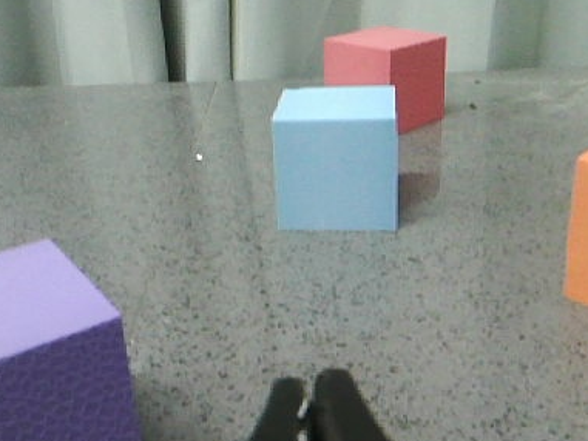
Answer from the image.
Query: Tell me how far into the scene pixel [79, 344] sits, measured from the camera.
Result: 0.199 m.
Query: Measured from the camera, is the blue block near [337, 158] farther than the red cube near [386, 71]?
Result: No.
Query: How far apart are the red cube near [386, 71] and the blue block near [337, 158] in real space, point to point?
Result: 0.154 m.
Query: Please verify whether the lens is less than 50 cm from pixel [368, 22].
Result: No.
